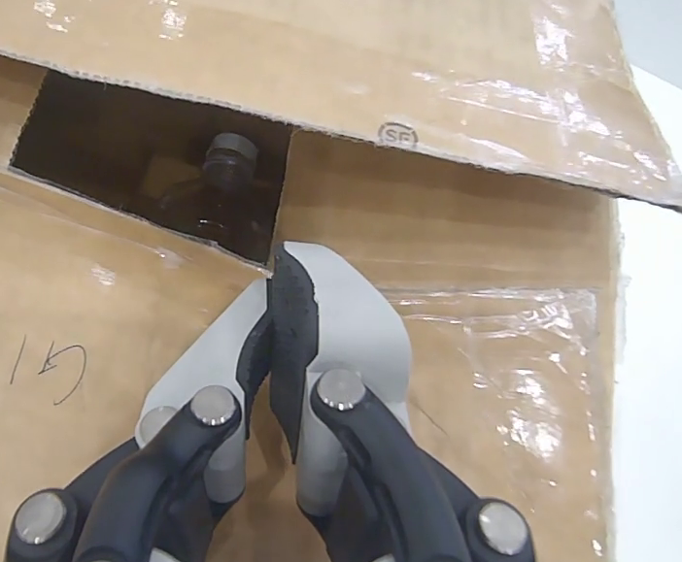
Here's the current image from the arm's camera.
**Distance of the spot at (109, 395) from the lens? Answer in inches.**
4.8 inches

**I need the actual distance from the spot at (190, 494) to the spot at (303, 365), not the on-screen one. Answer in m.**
0.034 metres

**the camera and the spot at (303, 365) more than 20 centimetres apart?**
no

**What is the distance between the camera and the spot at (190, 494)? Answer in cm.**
7.5 centimetres

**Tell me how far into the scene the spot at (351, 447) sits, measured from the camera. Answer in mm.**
80 millimetres

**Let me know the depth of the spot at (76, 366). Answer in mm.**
122 millimetres

